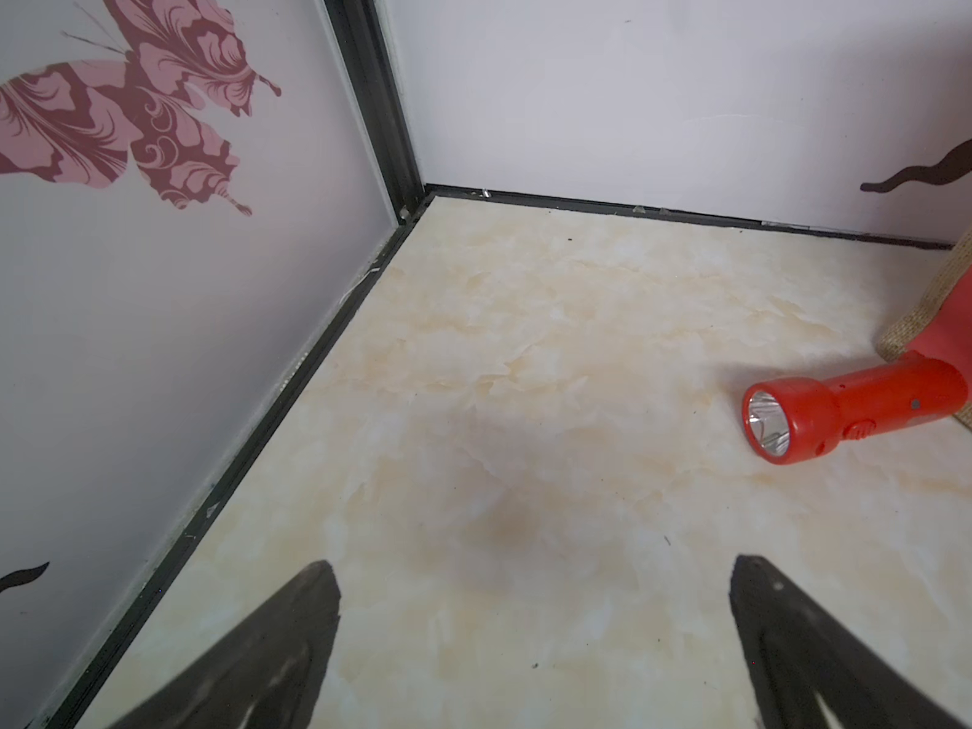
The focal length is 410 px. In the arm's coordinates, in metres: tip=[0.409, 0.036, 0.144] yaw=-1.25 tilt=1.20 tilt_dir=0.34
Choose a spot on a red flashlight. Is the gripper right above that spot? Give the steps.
Red flashlight: at (802, 413)
Where the gripper would land: (546, 665)
Offset right in the image ≈ 0.140 m
Offset up in the image ≈ 0.097 m
Image right, in the arm's axes = (cos(yaw), sin(yaw)) = (cos(-1.25), sin(-1.25)) = (0.315, -0.949)
Image up, in the arm's axes = (-sin(yaw), cos(yaw)) = (0.949, 0.315)
Move = offset right × image right + offset up × image up = 0.140 × (0.315, -0.949) + 0.097 × (0.949, 0.315) = (0.136, -0.102) m
New position = tip + move = (0.409, 0.036) + (0.136, -0.102) = (0.545, -0.066) m
Distance to move = √(0.136² + (-0.102)²) = 0.170 m
Lined up (within 0.02 m)? 0.170 ≥ 0.02, so no
